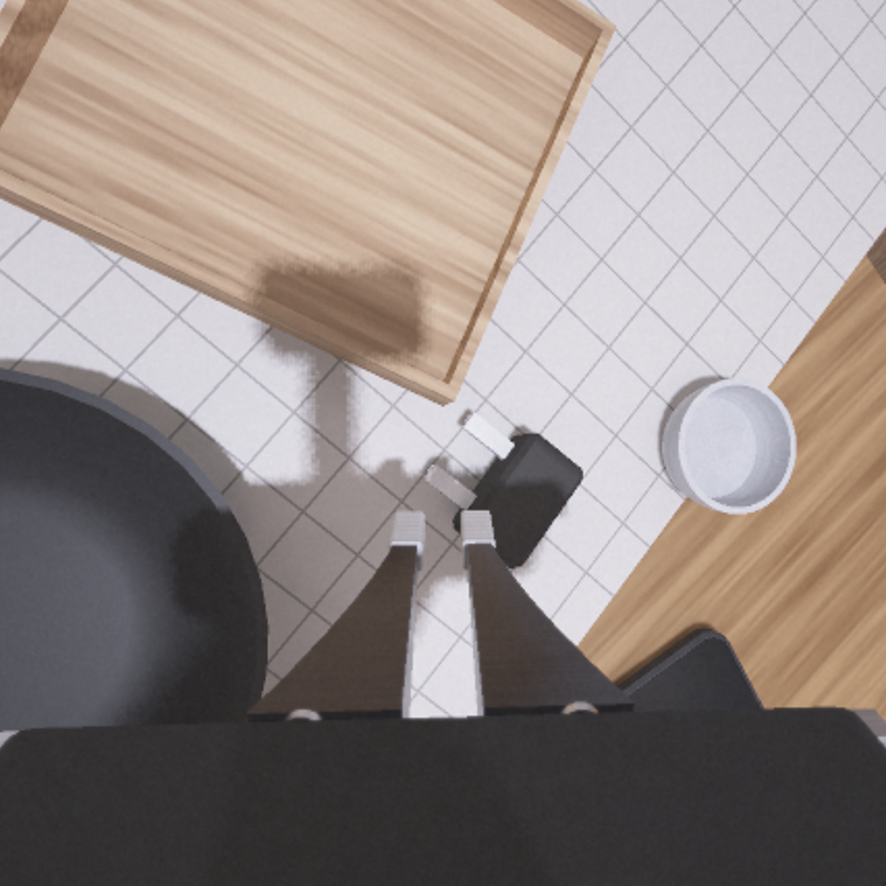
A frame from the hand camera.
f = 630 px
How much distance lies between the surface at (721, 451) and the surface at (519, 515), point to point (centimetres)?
approx. 9.6 cm
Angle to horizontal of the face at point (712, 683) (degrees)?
approx. 0°
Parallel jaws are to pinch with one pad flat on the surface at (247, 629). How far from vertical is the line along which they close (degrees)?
approx. 58°
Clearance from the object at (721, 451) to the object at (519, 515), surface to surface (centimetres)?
approx. 3.9 cm
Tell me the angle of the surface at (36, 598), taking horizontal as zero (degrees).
approx. 0°
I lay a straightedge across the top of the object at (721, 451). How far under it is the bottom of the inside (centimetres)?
approx. 1.5 cm
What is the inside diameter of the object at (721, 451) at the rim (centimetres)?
approx. 4.5 cm
